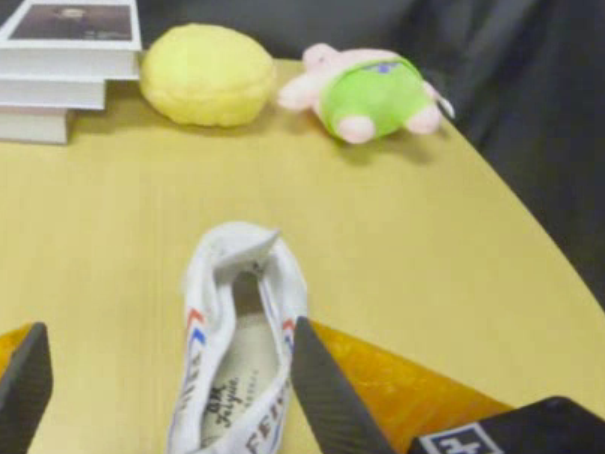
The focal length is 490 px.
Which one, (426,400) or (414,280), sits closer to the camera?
(426,400)

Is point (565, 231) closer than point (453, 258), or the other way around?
point (453, 258)

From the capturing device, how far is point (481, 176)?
24.07 inches

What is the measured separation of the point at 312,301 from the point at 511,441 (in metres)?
0.31

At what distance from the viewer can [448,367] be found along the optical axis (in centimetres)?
36.5

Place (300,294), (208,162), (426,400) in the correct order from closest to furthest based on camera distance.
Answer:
(426,400)
(300,294)
(208,162)

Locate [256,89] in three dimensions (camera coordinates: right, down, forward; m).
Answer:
(-0.049, -0.181, 0.545)

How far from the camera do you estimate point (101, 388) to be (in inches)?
11.09

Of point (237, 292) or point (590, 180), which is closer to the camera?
point (237, 292)

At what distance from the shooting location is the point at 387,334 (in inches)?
14.97

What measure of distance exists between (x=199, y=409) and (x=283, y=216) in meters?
0.26

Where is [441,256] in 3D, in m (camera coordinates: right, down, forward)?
(0.137, 0.037, 0.470)

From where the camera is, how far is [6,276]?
1.086 ft

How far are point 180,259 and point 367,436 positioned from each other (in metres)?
0.32

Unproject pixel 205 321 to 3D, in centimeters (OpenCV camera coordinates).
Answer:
(-5.4, 6.5, 28.5)

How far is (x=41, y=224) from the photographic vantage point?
38.2 cm

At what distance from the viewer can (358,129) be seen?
55.2cm

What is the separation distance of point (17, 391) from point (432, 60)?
1.03m

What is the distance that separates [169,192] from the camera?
1.487ft

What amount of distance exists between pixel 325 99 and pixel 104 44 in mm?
271

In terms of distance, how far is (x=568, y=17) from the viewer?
33.38 inches

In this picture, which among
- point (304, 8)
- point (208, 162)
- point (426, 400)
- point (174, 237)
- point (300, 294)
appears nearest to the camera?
point (426, 400)

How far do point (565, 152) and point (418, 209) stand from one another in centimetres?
61.4
